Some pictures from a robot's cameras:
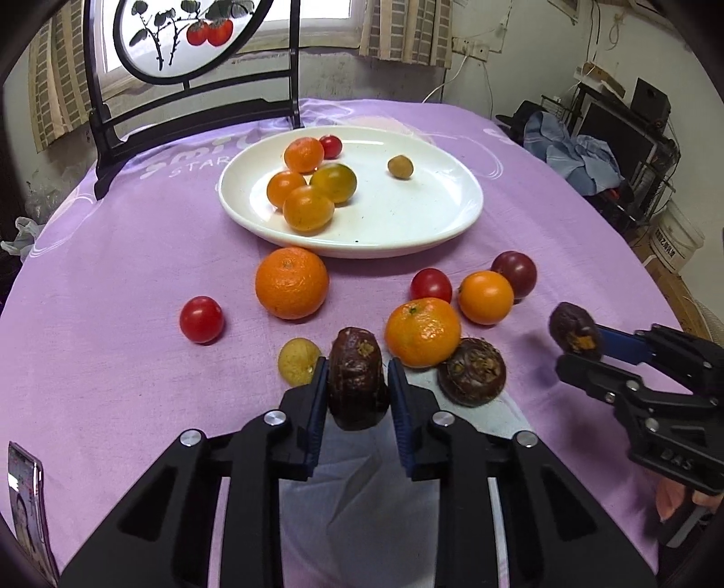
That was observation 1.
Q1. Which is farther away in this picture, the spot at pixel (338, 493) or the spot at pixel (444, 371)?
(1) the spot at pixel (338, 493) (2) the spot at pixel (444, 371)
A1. 2

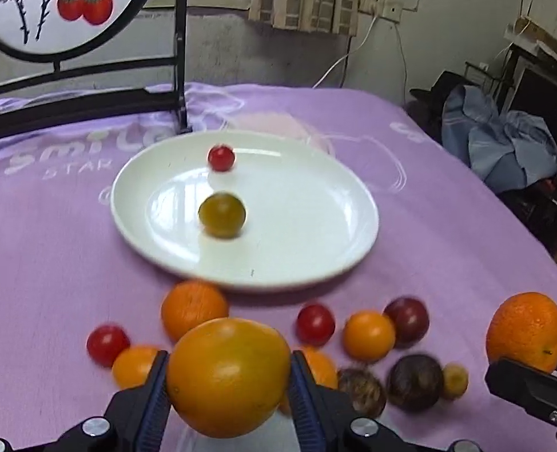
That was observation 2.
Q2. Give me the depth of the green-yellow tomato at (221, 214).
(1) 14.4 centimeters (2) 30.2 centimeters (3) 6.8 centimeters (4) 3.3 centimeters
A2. 2

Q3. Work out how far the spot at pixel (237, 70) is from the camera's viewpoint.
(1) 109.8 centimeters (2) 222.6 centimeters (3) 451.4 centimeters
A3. 1

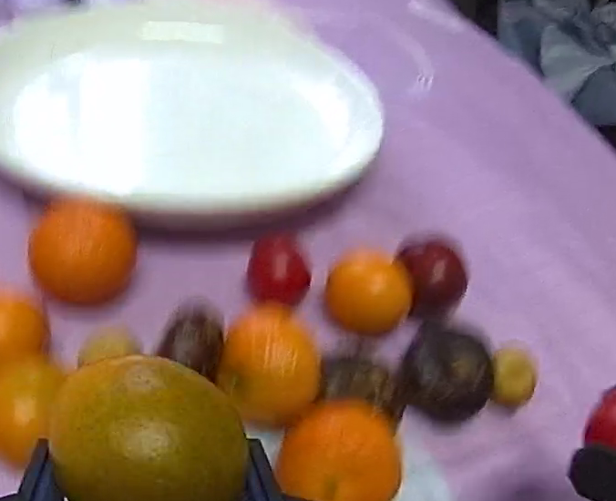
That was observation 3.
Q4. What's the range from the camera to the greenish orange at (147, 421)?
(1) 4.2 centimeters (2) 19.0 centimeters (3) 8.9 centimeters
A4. 3

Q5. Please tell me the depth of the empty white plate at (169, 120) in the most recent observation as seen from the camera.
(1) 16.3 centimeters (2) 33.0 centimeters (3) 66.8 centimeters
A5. 2

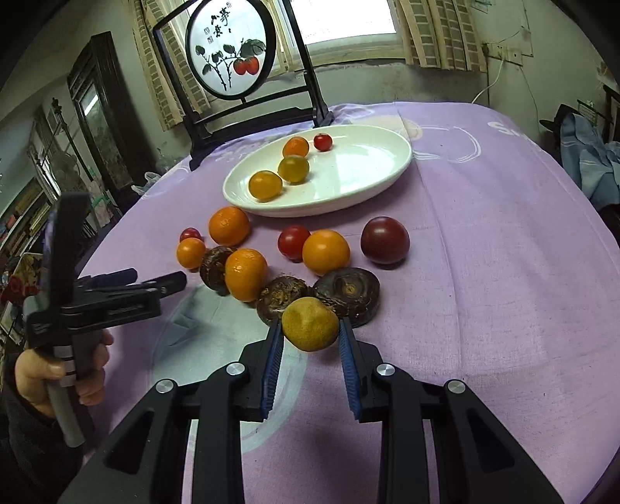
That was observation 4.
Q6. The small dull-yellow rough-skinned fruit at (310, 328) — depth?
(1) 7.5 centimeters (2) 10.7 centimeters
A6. 2

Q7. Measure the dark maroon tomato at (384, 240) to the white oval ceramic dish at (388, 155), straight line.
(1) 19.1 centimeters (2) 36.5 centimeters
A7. 1

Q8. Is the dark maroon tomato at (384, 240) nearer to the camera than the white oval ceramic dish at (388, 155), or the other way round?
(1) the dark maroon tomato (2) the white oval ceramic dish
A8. 1

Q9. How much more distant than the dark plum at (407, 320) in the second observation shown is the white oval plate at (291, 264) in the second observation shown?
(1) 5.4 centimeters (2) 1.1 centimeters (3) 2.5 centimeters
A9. 1

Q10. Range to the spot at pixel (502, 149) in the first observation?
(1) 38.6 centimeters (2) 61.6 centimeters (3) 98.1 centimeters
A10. 1

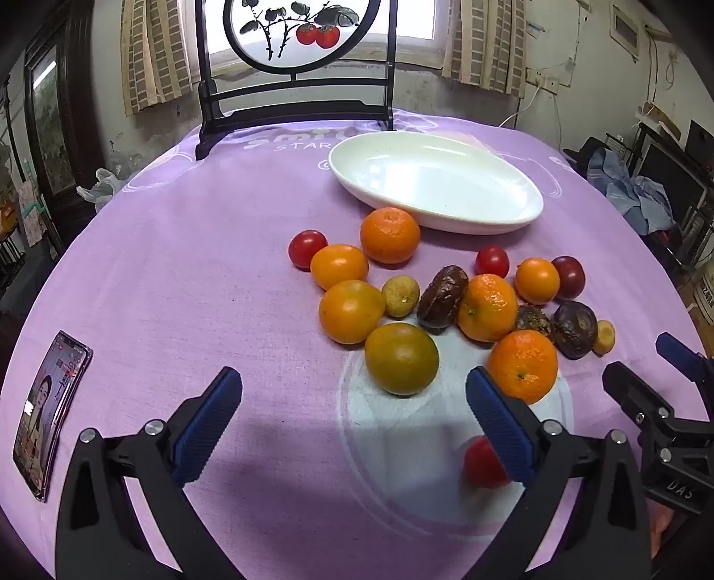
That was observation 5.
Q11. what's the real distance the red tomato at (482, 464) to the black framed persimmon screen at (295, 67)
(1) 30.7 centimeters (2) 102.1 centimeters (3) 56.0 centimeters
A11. 3

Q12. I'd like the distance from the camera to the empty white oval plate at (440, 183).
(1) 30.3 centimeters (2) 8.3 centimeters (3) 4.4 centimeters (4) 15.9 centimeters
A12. 1

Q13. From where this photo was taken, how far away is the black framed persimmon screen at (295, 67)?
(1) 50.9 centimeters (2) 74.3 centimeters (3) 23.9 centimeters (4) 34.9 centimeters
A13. 4

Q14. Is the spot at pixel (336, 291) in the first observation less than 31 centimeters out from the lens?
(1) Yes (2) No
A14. 1

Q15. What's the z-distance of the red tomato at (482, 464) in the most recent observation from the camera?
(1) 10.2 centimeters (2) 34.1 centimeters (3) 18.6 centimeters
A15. 1

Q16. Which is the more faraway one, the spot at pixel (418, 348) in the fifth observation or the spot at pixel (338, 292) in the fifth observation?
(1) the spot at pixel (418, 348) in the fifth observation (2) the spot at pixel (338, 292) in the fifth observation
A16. 2

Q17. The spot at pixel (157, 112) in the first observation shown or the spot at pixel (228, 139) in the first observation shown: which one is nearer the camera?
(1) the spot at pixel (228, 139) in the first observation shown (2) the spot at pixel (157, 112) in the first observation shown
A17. 1

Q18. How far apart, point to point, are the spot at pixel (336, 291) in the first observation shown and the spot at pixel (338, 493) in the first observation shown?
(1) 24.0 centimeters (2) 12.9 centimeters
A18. 2

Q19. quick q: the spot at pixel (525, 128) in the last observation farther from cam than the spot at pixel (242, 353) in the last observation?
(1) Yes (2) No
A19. 1

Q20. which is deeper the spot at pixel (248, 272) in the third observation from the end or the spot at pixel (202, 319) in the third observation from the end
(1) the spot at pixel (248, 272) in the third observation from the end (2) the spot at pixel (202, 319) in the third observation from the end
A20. 1

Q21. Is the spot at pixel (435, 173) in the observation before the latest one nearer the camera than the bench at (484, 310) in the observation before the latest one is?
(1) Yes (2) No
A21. 2

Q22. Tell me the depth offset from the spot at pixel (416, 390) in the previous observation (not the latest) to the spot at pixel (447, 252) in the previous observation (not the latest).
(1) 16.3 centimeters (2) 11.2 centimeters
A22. 2

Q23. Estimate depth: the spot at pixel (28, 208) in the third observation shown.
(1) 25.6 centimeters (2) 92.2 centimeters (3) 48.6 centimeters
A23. 1

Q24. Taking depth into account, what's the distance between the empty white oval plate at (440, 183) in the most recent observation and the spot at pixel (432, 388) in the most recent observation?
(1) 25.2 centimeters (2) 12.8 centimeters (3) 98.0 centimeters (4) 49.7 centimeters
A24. 1

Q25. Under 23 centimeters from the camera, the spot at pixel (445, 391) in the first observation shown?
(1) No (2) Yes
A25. 2

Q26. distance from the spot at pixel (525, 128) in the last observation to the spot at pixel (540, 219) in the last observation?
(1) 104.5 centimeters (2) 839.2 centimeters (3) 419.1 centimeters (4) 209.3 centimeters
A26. 1

